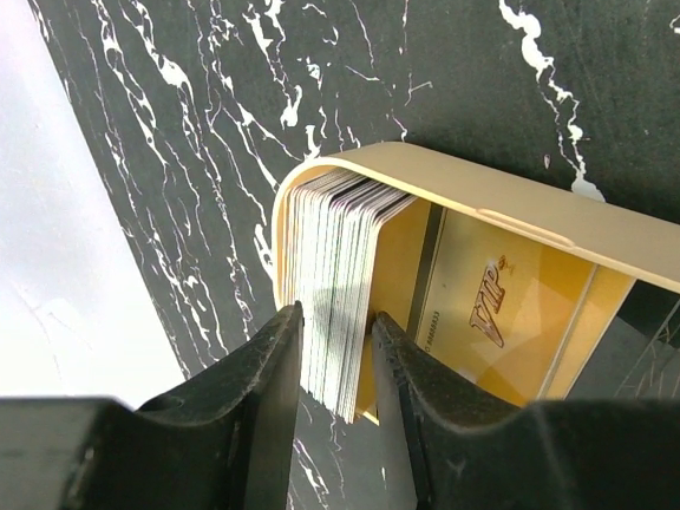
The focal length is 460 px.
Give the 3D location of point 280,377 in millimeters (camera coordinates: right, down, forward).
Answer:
(-12, 26, 97)

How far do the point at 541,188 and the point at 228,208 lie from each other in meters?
0.196

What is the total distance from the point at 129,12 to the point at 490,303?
0.275m

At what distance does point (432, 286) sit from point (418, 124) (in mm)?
61

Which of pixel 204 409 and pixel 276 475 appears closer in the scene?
pixel 204 409

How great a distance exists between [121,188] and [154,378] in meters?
0.184

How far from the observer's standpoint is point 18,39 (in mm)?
391

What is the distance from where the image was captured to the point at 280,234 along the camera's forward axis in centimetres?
14.6

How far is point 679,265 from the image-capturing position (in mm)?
99

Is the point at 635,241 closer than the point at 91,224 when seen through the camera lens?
Yes

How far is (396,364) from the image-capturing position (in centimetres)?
9.6

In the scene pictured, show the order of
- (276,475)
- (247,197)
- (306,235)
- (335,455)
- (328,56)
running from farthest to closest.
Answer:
(335,455), (247,197), (328,56), (306,235), (276,475)

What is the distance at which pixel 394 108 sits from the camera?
178 mm

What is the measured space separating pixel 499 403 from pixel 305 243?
81mm

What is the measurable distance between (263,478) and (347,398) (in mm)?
79

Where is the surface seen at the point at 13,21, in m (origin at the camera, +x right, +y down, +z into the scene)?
(-0.276, -0.197, 0.389)

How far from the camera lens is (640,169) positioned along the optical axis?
0.129m

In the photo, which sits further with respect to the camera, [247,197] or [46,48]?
[46,48]

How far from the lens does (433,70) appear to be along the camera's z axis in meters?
0.162

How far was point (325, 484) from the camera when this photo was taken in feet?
1.062

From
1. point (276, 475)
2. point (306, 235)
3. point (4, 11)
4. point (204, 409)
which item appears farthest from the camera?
point (4, 11)

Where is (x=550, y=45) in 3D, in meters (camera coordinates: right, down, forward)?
(0.062, -0.061, 0.134)

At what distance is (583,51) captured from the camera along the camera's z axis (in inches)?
5.08
